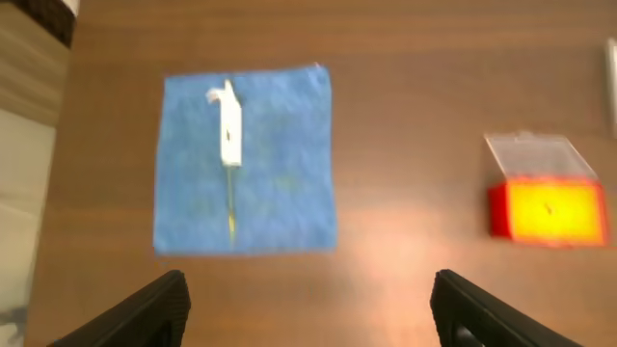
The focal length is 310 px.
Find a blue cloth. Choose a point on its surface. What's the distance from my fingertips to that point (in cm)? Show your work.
Where the fingertips would meet: at (302, 290), depth ≈ 9.6 cm
Blue cloth: at (281, 173), depth ≈ 51.4 cm
Ahead = object depth - fingertip depth = 51.4 - 9.6 = 41.8 cm
Right of the fingertips ≈ -3.4 cm
Down from the fingertips ≈ -3.7 cm
Straight-line distance = √(ahead² + right² + down²) = √(41.8² + (-3.4)² + (-3.7)²) = 42.1 cm
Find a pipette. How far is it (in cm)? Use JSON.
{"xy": [229, 130], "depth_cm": 51.1}
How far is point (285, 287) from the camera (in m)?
0.478
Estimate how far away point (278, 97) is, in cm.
54.2
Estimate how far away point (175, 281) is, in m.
0.094
